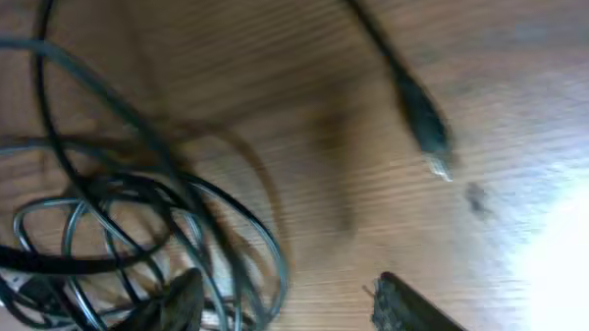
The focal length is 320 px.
**In the actual world, the loose plug @ x=428, y=136 is how far from the surface at x=529, y=131? Round it.**
about 0.03m

**What is the distance between the camera and the surface at x=494, y=294? Round it.**
about 0.11m

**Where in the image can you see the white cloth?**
I can't spot any white cloth.

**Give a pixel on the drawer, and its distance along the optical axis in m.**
I don't see the drawer anywhere in the frame.

